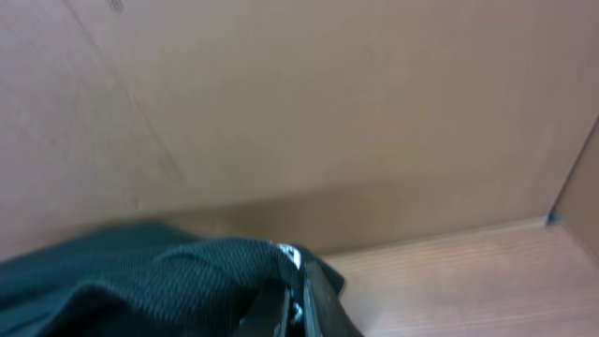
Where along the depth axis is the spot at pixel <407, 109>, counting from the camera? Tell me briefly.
The spot at pixel <407, 109> sits 0.434 m from the camera.
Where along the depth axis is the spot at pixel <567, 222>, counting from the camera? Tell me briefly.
The spot at pixel <567, 222> sits 0.573 m from the camera.
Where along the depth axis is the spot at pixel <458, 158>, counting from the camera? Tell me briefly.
The spot at pixel <458, 158> sits 0.500 m from the camera.
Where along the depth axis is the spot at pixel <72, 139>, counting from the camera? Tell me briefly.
The spot at pixel <72, 139> sits 0.434 m from the camera.
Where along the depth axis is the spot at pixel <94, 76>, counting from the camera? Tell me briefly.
The spot at pixel <94, 76> sits 0.375 m from the camera.
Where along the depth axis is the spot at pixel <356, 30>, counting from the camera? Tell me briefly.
The spot at pixel <356, 30> sits 0.357 m from the camera.
